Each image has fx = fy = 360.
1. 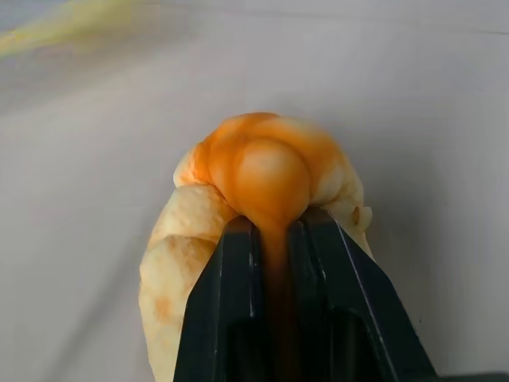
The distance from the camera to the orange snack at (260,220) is 0.081 m.
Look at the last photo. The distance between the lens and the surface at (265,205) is 0.080 m.
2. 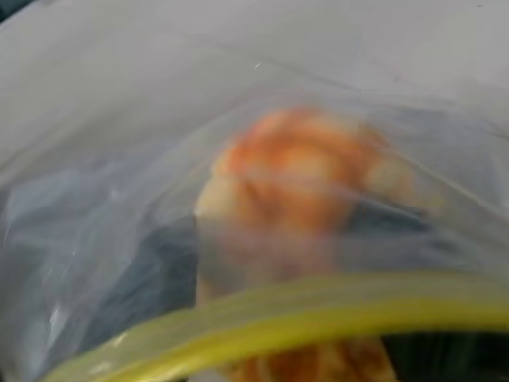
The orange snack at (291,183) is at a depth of 0.123 m.
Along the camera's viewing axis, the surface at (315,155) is 0.130 m out.
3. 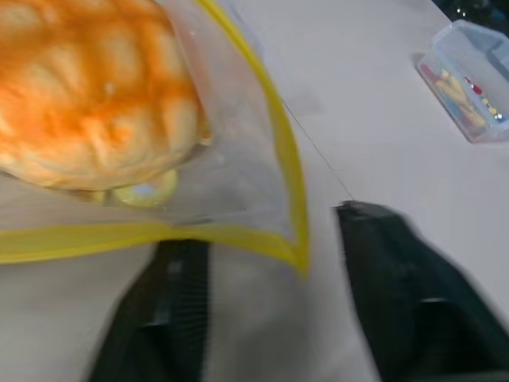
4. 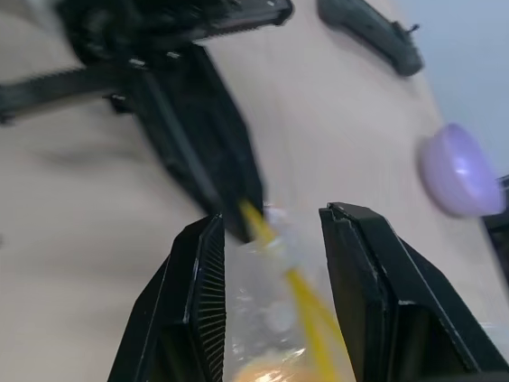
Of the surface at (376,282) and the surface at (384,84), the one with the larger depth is the surface at (384,84).
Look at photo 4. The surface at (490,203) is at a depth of 0.436 m.
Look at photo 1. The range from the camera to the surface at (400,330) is 0.059 m.
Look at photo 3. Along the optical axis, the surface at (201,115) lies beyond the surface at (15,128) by 0.040 m.
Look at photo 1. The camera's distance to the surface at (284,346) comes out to 0.066 m.
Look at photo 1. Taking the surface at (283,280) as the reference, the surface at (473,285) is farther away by 0.041 m.
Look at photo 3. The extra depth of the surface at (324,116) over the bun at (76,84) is 0.100 m.
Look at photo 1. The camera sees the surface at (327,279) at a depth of 0.064 m.
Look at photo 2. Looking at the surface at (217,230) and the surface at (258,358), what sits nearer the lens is the surface at (258,358).
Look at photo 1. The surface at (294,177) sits 0.079 m from the camera.
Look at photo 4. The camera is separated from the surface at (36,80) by 0.122 m.
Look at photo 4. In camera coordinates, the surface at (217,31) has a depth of 0.143 m.
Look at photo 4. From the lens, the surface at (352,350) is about 0.073 m away.
